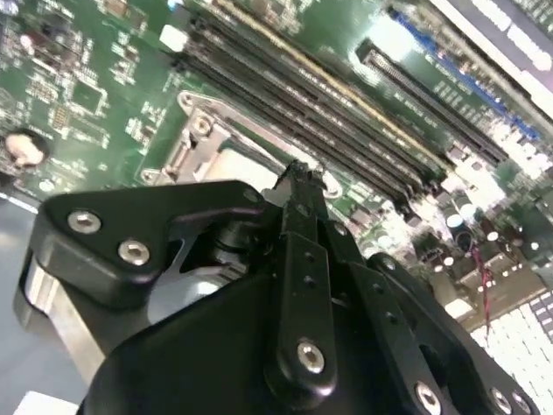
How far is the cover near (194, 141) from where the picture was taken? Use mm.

186

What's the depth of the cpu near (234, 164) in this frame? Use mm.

186

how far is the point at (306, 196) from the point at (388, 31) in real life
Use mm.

82

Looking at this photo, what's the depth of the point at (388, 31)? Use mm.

149

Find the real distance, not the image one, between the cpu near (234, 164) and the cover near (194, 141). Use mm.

25

